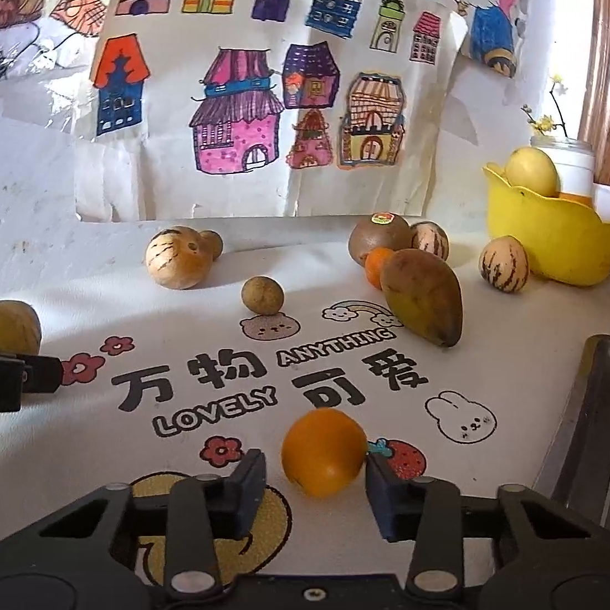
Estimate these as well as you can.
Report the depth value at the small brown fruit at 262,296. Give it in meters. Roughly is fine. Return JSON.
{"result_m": 0.27}

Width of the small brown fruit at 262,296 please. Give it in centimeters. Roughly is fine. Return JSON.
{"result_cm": 3}

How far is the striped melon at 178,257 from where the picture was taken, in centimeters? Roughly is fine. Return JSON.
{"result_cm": 28}

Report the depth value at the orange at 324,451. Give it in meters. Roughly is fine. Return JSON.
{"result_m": 0.13}

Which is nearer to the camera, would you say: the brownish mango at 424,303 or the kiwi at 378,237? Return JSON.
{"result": "brownish mango"}

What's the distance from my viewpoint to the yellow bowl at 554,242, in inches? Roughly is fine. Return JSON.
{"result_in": 14}

